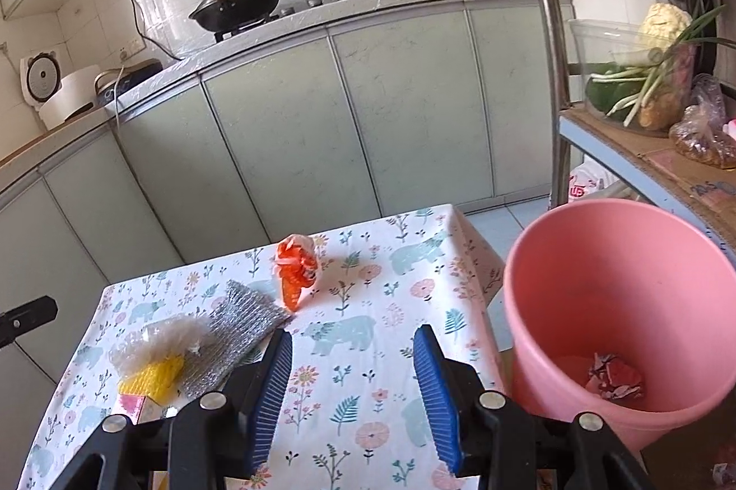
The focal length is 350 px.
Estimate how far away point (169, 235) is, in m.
1.164
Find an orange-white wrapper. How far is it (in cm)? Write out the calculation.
Pixel: (296, 253)
Opposite edges: (296, 234), (296, 310)
Apparent size = 310 - 234 = 76 px
Physical size ≈ 7.3 cm
Depth = focal length × physical size / apparent size = 350 × 7.3 / 76 = 33.6 cm
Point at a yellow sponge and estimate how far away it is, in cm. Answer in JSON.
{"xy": [153, 381], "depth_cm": 26.0}
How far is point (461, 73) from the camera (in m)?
0.863
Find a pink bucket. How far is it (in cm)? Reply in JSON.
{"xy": [604, 275], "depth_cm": 28.9}
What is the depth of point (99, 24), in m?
1.092
